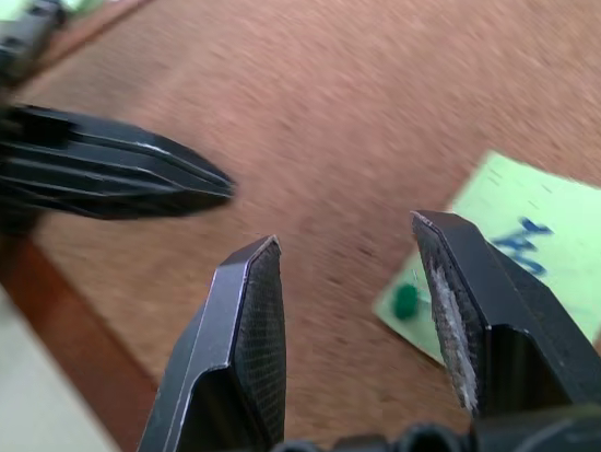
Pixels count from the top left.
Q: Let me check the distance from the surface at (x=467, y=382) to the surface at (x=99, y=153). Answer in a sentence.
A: The distance separating the surface at (x=467, y=382) and the surface at (x=99, y=153) is roughly 4.9 inches.
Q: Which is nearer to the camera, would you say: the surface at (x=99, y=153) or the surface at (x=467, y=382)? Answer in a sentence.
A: Of the two, the surface at (x=99, y=153) and the surface at (x=467, y=382), the one nearest the camera is the surface at (x=467, y=382).
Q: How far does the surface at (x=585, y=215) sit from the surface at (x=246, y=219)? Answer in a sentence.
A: Between the surface at (x=246, y=219) and the surface at (x=585, y=215), the distance is 4.4 inches.
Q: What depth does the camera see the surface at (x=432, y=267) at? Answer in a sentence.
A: The surface at (x=432, y=267) lies at roughly 3.4 inches from the camera.
